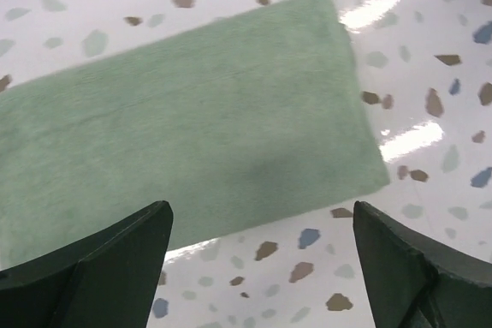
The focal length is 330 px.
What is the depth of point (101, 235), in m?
0.102
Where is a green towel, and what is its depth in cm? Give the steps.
Location: (231, 120)
Opposite edges: (145, 46), (200, 240)
Size in the image = sqrt((200 - 145)**2 + (240 - 46)**2) = 202 px
True size ~ 14.0 cm
Distance = focal length * true size / size in the image = 330 * 14.0 / 202 = 22.9 cm
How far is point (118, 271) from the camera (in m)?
0.098
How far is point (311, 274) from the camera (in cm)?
24.6
